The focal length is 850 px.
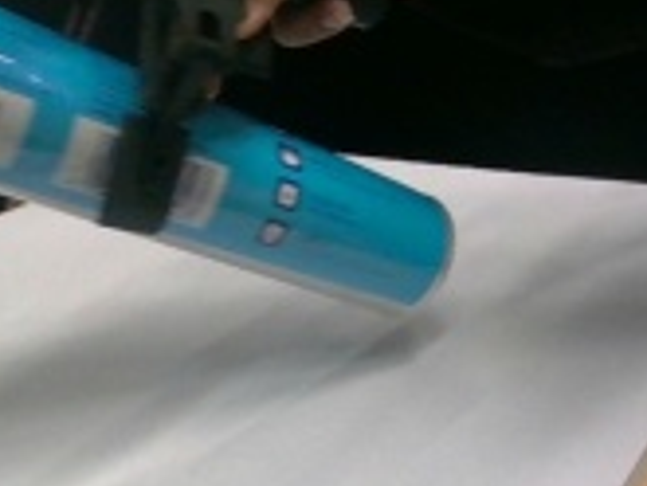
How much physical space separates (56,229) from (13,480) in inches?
12.20

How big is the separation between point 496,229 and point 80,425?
0.302m

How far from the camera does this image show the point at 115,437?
1.189 ft

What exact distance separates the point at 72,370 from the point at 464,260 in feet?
0.783

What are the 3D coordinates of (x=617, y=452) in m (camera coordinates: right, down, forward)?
(0.112, 0.081, 0.337)

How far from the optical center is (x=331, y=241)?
0.352 meters

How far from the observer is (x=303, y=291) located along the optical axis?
0.490 m

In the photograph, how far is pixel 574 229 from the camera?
1.825 feet

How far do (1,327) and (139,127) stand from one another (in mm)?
243

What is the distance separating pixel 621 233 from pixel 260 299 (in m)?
0.226

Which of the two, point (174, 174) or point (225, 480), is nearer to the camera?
point (174, 174)

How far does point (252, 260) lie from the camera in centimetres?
34.5

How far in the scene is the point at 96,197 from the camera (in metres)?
0.296

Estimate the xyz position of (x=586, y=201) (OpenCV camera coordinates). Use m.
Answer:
(0.174, -0.026, 0.600)

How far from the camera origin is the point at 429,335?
0.435 meters

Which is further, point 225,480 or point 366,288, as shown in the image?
point 366,288

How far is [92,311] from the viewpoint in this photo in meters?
0.484

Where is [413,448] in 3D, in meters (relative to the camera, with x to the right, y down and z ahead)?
(0.036, 0.084, 0.346)

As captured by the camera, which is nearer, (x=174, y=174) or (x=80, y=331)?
(x=174, y=174)

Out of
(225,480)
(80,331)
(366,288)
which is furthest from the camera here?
(80,331)

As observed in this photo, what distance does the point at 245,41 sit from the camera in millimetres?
308

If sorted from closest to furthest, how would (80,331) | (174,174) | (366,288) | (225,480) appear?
(174,174) < (225,480) < (366,288) < (80,331)

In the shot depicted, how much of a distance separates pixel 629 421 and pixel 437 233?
0.362ft
